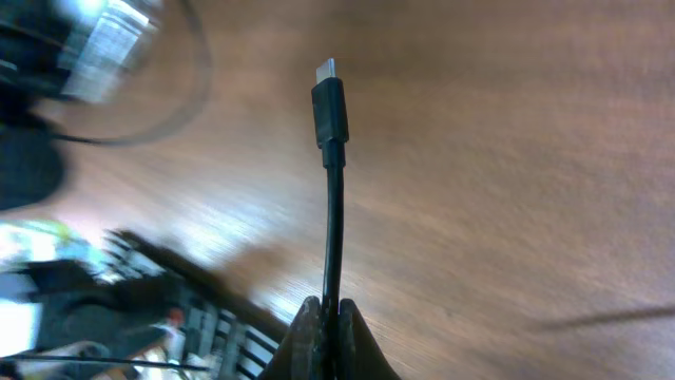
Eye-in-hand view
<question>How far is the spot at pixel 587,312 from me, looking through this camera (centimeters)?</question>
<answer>About 21.5 centimeters</answer>
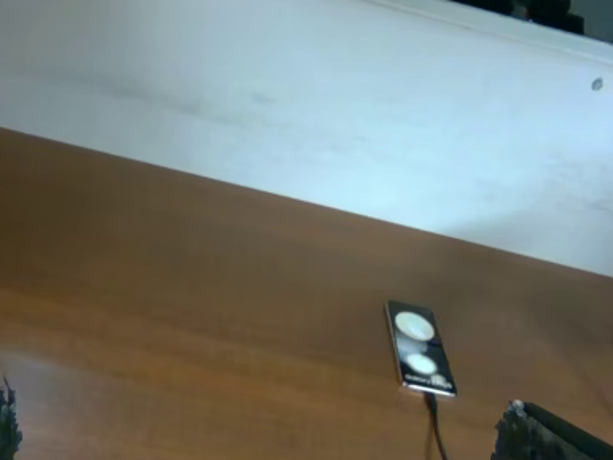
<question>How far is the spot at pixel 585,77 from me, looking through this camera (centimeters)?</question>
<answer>About 88.1 centimeters</answer>
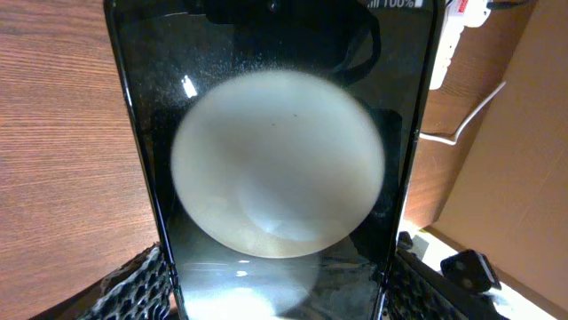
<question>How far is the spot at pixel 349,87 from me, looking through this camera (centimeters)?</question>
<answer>About 7.4 centimeters</answer>
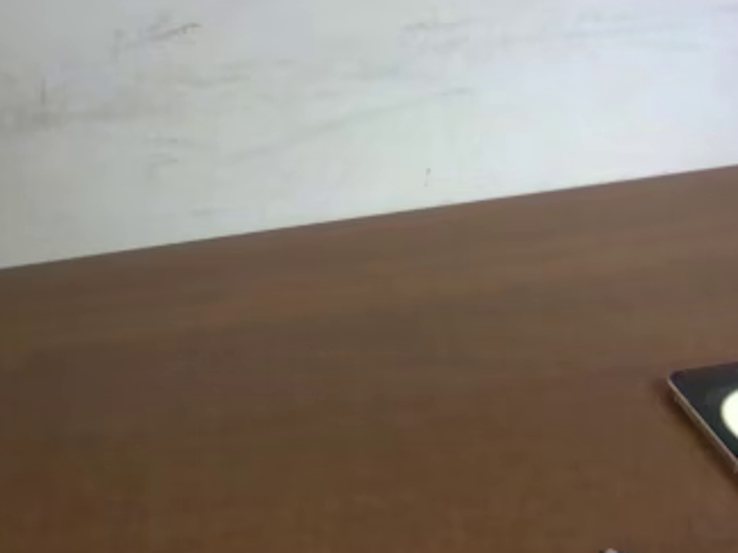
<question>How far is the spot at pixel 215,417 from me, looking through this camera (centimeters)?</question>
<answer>About 40.0 centimeters</answer>
